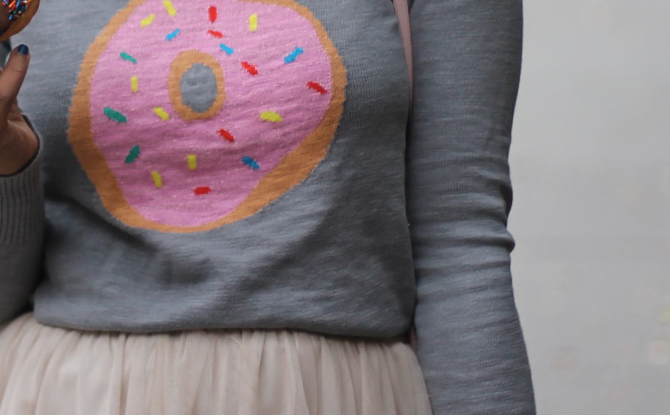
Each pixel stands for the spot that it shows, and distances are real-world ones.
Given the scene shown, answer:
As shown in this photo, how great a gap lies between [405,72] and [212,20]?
23 centimetres

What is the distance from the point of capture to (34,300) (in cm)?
200

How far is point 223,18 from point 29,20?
0.22m

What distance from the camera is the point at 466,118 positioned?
188cm

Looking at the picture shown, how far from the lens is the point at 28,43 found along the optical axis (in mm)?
1932

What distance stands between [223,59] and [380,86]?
0.18 metres

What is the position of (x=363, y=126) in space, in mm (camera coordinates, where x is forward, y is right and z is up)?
(1865, 32, 92)

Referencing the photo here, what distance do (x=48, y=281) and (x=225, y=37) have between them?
1.25 ft

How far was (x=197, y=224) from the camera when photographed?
6.15ft

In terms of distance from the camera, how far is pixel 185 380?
6.11 feet

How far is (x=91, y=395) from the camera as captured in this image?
1.90m

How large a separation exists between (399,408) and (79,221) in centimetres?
43

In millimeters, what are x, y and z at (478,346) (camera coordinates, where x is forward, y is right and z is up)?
(1864, 159, -155)

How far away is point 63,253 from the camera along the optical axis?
1.96m

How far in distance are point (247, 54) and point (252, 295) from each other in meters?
0.27

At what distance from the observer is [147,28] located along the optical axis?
1.89 m

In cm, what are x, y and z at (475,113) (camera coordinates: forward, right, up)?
(188, 16, 11)

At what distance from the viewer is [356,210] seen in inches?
73.6
